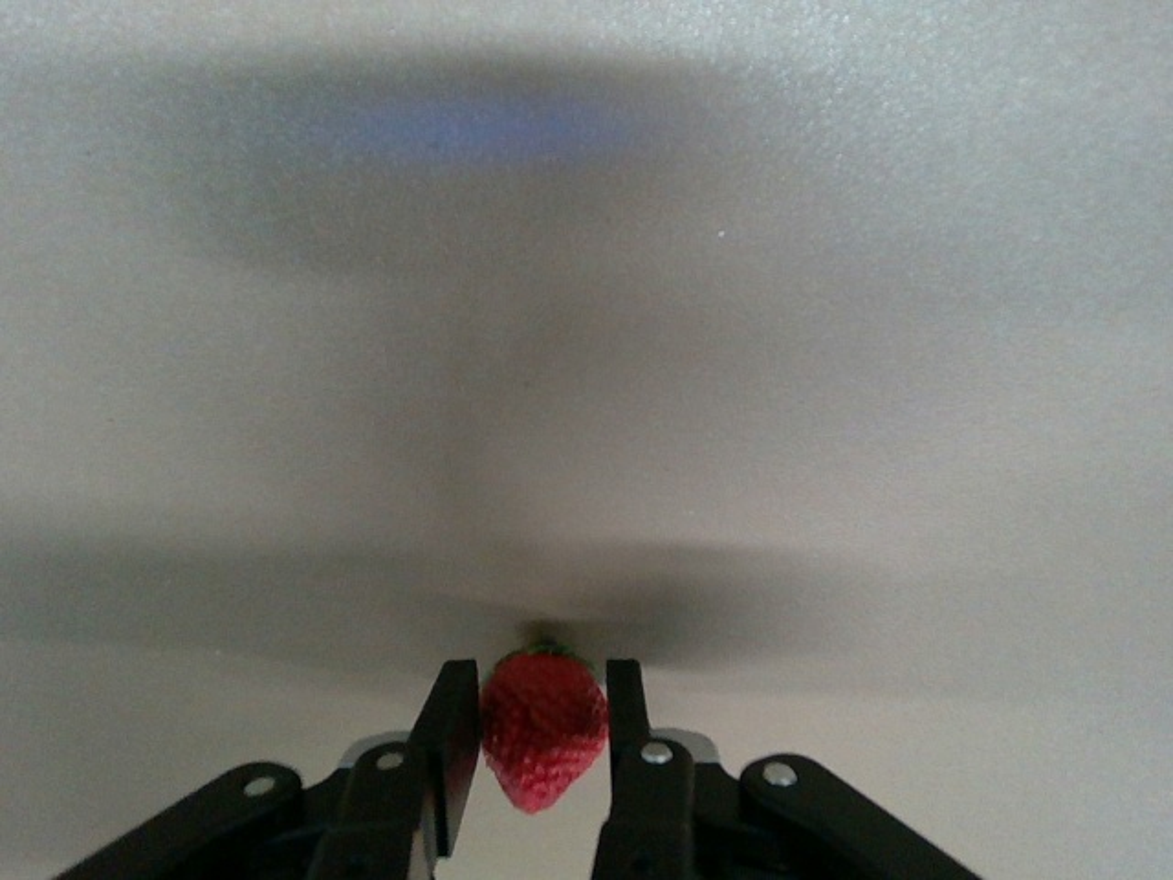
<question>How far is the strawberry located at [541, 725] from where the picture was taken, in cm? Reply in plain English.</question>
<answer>Roughly 14.9 centimeters from the viewpoint.</answer>
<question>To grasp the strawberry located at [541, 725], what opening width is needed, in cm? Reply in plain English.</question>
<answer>roughly 3.0 centimeters</answer>
